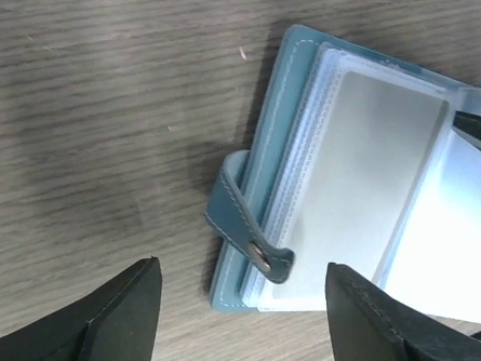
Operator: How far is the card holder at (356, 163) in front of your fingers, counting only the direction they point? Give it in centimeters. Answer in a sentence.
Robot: Along the gripper's pointing direction, the card holder at (356, 163) lies ahead of the fingertips by 4.2 cm.
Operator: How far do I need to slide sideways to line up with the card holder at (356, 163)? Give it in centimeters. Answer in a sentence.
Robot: The arm's lateral step to align the jaws with the card holder at (356, 163) is 4.2 cm right.
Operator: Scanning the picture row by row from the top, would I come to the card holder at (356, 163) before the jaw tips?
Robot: Yes.
